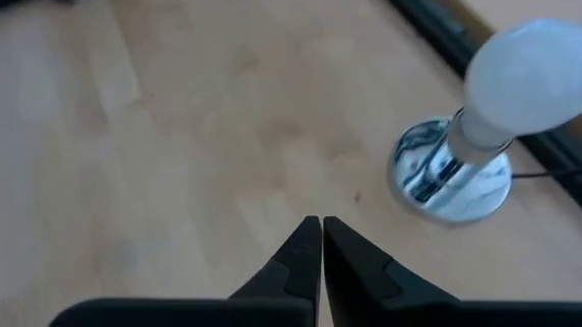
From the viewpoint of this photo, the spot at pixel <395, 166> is 0.289 m away.
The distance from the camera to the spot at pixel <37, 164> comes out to 0.309 m.
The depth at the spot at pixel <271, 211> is 0.280 m.
